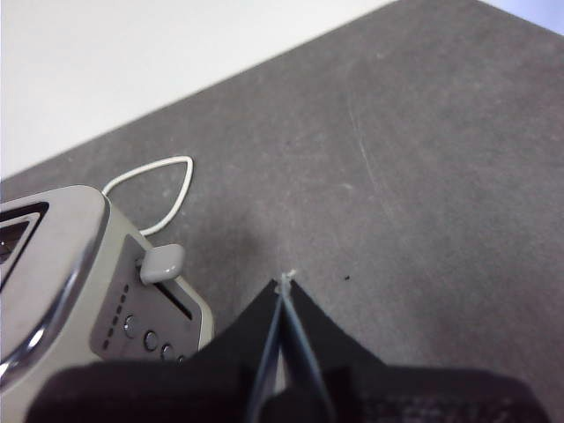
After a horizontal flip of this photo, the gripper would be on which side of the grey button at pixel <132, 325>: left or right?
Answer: Left
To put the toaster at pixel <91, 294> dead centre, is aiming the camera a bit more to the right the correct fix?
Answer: No
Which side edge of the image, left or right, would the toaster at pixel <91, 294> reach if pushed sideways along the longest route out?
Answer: Right
